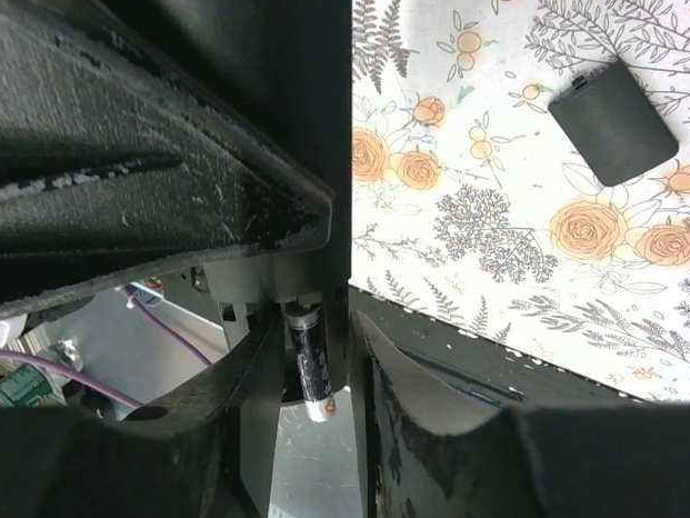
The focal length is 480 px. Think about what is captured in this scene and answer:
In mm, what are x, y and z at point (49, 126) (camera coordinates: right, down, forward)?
(-48, -22, 76)

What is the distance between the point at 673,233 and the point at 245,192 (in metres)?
0.268

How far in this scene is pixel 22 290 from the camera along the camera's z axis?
0.085 metres

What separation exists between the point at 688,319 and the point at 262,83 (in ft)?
1.007

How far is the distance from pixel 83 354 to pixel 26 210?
76.2cm

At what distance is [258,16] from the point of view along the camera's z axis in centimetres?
8.0

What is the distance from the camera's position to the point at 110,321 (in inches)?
24.95

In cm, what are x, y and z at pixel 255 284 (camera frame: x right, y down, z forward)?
(-2.3, 0.6, 12.0)

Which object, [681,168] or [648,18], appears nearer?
[648,18]

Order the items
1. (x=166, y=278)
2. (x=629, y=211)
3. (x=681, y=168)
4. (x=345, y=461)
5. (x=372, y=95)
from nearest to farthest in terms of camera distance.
1. (x=681, y=168)
2. (x=629, y=211)
3. (x=372, y=95)
4. (x=166, y=278)
5. (x=345, y=461)

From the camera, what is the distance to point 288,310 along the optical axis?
132 mm

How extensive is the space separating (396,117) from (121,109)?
248 millimetres

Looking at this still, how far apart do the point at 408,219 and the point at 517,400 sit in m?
0.171

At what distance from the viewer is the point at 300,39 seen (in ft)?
0.279

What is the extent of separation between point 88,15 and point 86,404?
2.836 feet

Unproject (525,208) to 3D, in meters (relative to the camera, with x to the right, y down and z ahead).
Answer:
(0.110, -0.031, 0.301)

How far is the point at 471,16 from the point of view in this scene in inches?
10.18

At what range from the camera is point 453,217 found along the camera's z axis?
12.82 inches

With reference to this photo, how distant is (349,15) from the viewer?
8.7cm

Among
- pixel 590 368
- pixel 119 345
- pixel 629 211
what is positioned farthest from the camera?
pixel 119 345

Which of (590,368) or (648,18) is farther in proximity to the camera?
(590,368)

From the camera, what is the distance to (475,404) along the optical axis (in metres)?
0.080

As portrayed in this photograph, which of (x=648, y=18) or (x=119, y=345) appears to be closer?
(x=648, y=18)
